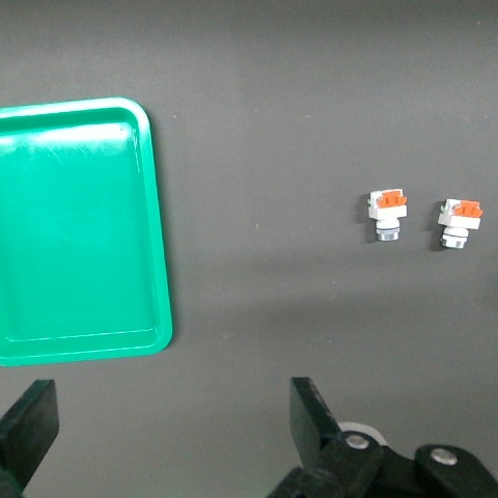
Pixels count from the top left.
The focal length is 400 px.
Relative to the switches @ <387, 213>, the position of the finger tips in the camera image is lower.
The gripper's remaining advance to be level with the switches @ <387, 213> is 0.345 m.
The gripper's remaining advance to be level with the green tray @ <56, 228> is 0.374 m.
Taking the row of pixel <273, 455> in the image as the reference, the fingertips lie above it.
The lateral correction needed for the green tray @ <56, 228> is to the left.
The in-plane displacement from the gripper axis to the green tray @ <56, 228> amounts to 0.181 m left and 0.062 m up.
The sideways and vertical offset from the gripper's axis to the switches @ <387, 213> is 0.244 m right and 0.083 m up.
